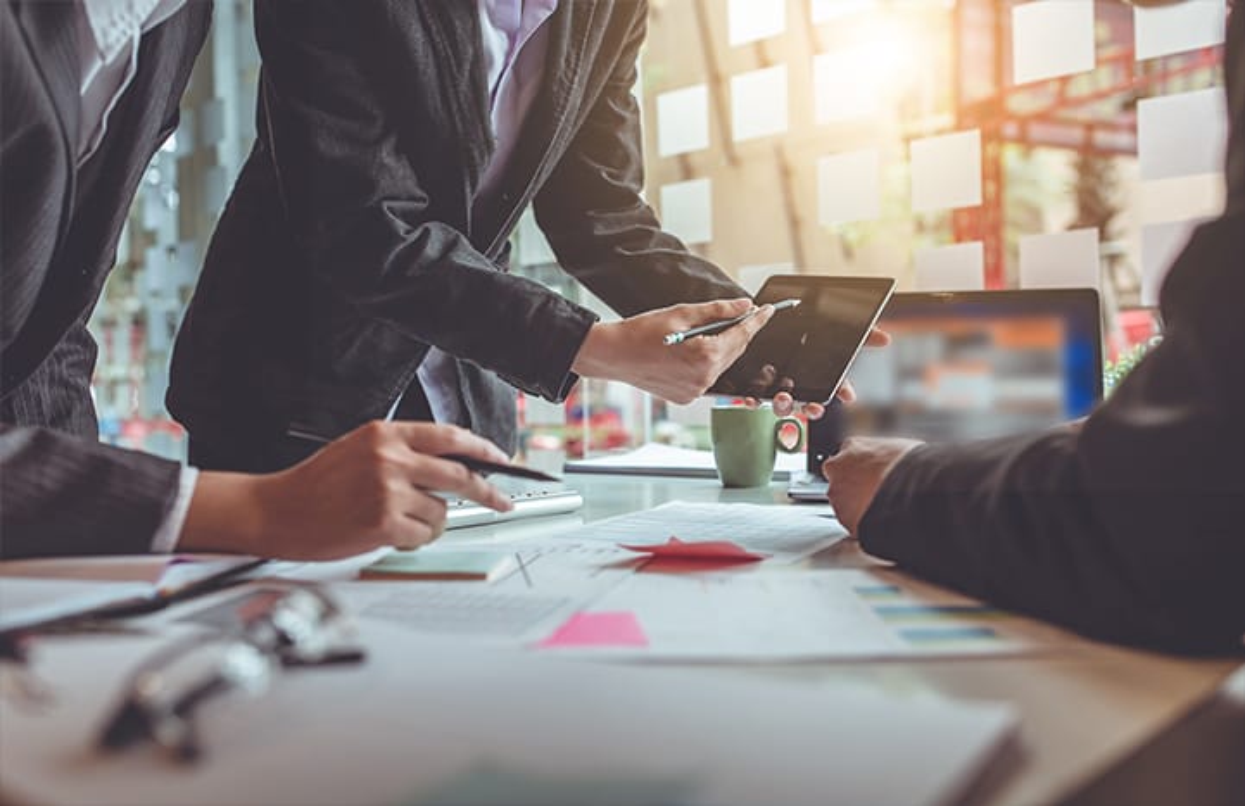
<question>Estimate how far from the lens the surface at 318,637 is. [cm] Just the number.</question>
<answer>65.0</answer>
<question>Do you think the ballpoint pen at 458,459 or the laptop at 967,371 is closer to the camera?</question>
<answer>ballpoint pen</answer>
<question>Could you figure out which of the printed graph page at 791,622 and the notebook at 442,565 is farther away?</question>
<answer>notebook</answer>
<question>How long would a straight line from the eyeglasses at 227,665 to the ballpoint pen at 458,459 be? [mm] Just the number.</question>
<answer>310</answer>
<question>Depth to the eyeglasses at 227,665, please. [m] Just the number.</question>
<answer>0.586</answer>
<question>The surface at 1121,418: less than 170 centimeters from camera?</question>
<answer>yep</answer>
